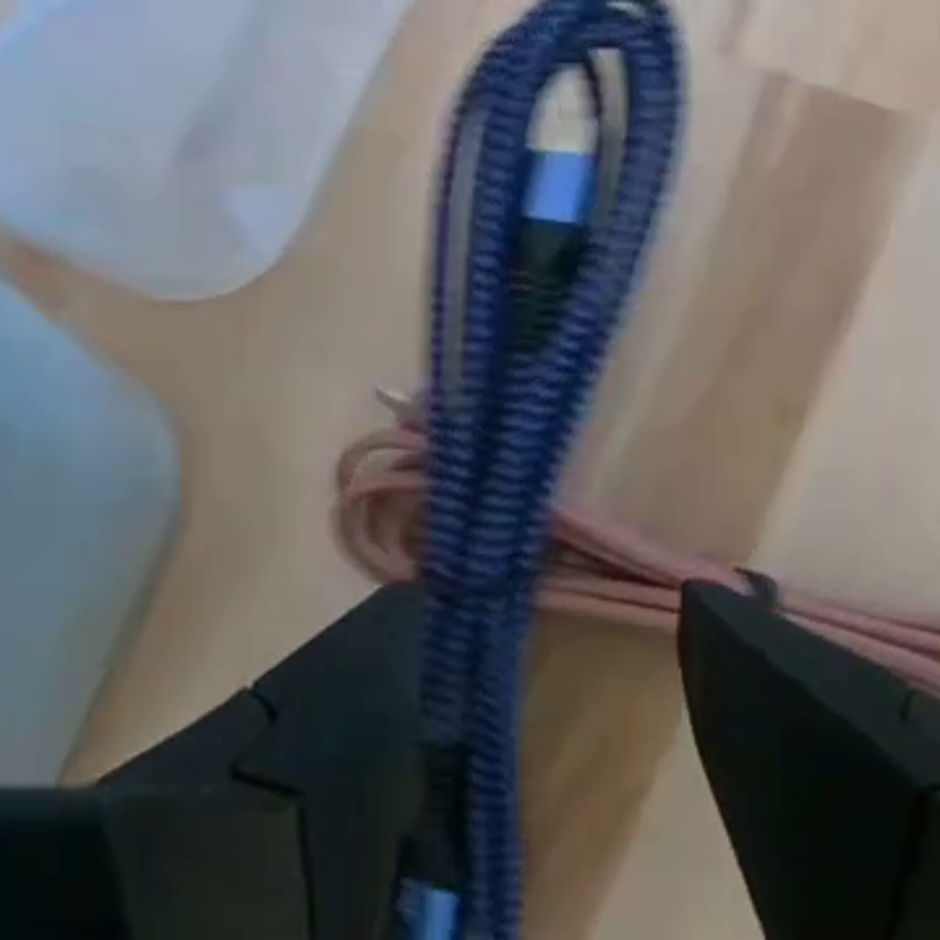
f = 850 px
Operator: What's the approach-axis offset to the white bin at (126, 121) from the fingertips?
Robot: ~3.3 inches
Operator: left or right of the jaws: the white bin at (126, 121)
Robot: left
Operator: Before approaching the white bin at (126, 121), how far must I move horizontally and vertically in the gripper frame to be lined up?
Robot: left 3.2 inches, then up 2.6 inches
